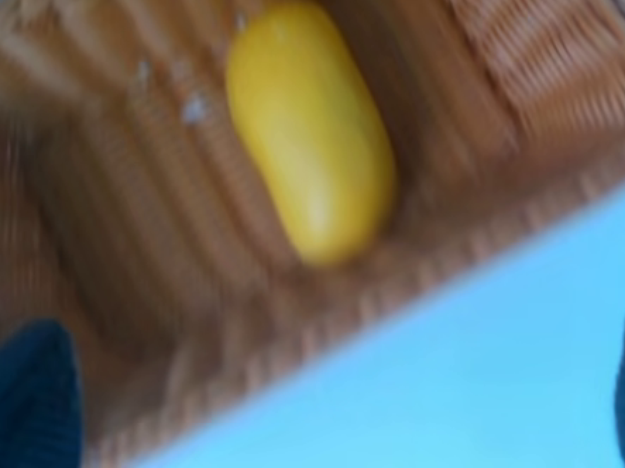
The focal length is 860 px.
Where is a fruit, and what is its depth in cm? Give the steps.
Position in the image: (309, 130)
Edge pixels: (258, 18), (368, 246)
Size in the image = √((368 − 258)² + (246 − 18)²) = 253 px
True size ≈ 11.9 cm
Distance = focal length × true size / size in the image = 860 × 11.9 / 253 = 40.5 cm
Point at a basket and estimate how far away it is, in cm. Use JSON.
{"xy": [528, 31], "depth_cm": 39.3}
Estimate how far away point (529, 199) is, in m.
0.336
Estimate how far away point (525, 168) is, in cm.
39.0
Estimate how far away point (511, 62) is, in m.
0.414
